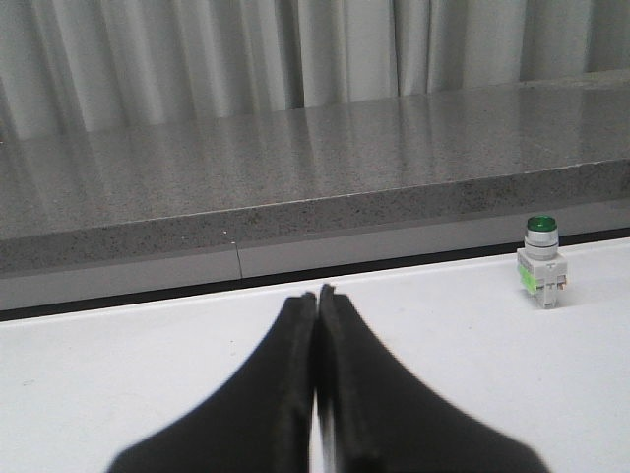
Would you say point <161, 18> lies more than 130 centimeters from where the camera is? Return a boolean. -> false
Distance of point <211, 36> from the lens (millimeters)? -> 1015 millimeters
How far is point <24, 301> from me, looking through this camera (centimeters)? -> 52.7 centimeters
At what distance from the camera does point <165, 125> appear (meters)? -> 1.072 meters
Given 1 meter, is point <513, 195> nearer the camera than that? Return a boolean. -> true
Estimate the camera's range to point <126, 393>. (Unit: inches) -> 15.9 inches
